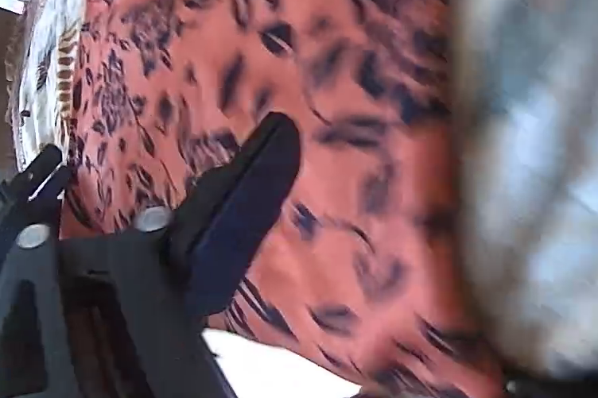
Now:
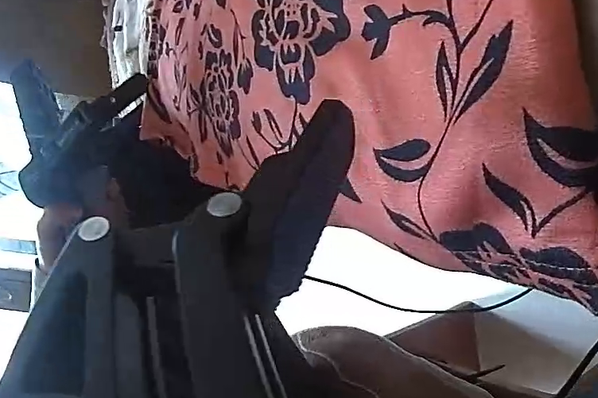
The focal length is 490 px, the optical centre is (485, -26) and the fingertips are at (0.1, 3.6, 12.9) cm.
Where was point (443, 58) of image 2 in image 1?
[358, 256]
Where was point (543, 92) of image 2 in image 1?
[432, 304]
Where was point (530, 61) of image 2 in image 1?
[423, 283]
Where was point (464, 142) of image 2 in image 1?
[375, 321]
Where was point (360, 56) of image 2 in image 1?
[290, 238]
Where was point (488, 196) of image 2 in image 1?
[398, 353]
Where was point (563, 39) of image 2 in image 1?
[445, 275]
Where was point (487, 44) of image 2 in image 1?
[392, 264]
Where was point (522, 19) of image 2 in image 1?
[416, 254]
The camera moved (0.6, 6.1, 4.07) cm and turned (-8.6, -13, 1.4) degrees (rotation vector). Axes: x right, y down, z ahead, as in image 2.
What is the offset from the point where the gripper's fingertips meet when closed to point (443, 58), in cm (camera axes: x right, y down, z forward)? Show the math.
In image 1: (358, 256)
Lens distortion: too large to triangulate
Depth by eye ≈ 14.2 cm
Right of the camera = (x − centre x) × depth ÷ focal length = (443 − 485) × 14.2 ÷ 490 = -1.2 cm
Down from the camera = (y − centre y) × depth ÷ focal length = (58 − (-26)) × 14.2 ÷ 490 = 2.4 cm
Offset = (right, down, depth) − fingertips = (-1.2, 2.4, 14.2) − (0.1, 3.6, 12.9) = (-1.3, -1.2, 1.3) cm
Would closing now pinch that exact spot? no
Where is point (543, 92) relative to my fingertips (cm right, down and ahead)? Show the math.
In image 1: (432, 304)
Lens distortion: too large to triangulate
Depth by eye ≈ 11.0 cm
Right of the camera = (x − centre x) × depth ÷ focal length = (543 − 485) × 11.0 ÷ 490 = 1.3 cm
Down from the camera = (y − centre y) × depth ÷ focal length = (92 − (-26)) × 11.0 ÷ 490 = 2.6 cm
Offset = (right, down, depth) − fingertips = (1.3, 2.6, 11.0) − (0.1, 3.6, 12.9) = (1.2, -1.0, -1.9) cm
Would closing now pinch that exact spot? maybe
